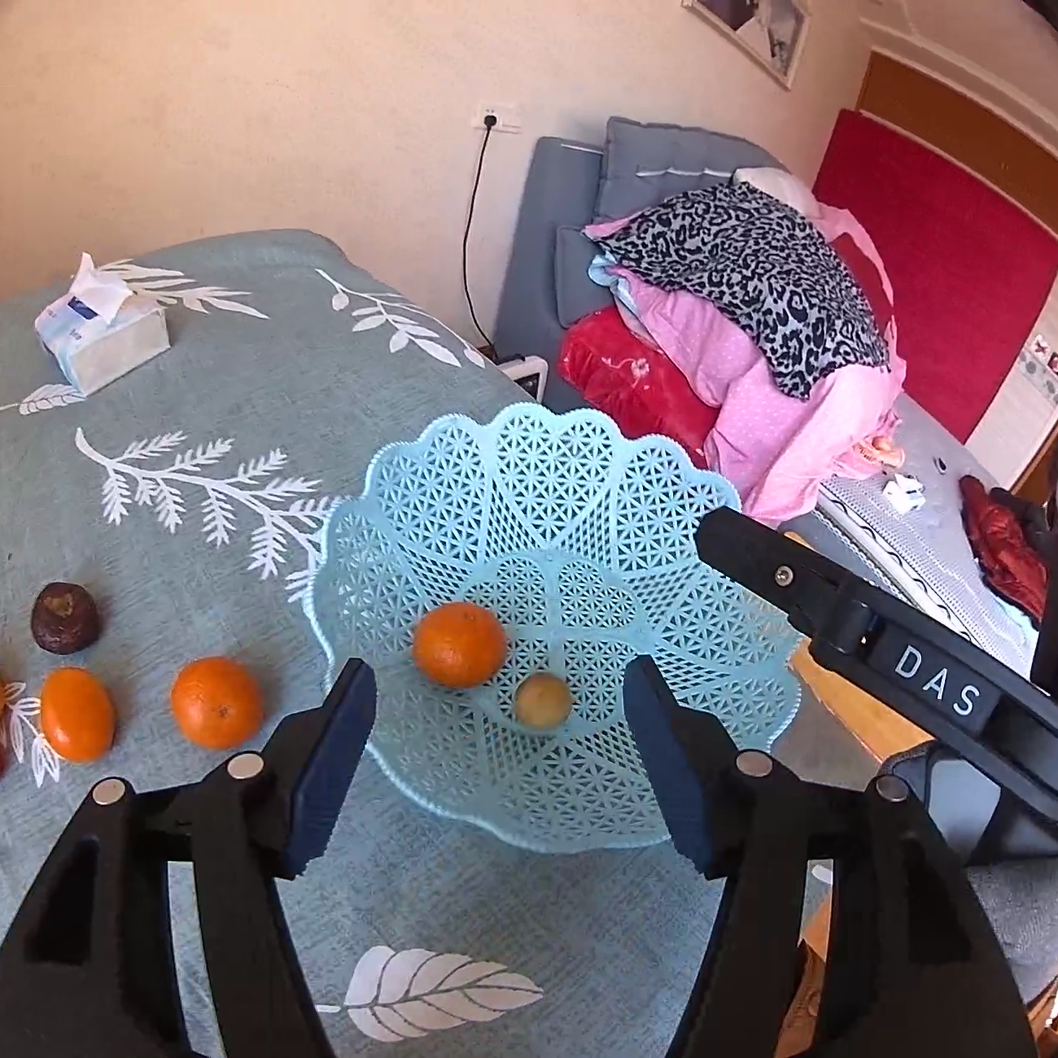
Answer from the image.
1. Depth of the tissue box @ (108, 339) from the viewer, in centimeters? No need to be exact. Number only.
28
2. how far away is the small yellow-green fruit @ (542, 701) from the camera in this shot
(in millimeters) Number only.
208
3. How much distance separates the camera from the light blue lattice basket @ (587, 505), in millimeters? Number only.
282
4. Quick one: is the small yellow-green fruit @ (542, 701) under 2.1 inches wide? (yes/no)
Yes
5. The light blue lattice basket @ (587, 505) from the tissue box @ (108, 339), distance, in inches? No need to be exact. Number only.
15
